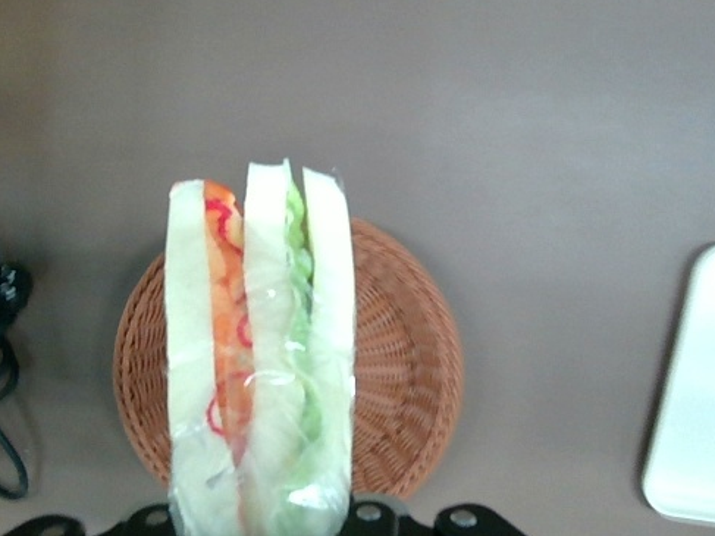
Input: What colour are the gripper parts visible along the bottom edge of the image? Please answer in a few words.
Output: Mostly black.
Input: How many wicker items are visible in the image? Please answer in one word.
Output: One
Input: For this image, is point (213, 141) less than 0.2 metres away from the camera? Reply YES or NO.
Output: NO
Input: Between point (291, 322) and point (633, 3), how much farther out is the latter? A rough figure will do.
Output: 0.35 metres
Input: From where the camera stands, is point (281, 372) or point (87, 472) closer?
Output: point (281, 372)
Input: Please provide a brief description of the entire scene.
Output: A sandwich in clear wrapping, with white bread and orange, red and green fillings, appears in front of a round reddish-brown wicker basket on a plain grey surface. A pale object with rounded corners is partly visible at the right edge, and a dark object with a cable-like loop is at the left edge. Dark gripper parts appear along the bottom of the image.
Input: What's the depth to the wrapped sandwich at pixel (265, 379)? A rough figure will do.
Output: 0.13 metres
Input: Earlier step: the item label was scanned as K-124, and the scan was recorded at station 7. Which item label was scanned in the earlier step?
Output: The scanned item label was K-124.
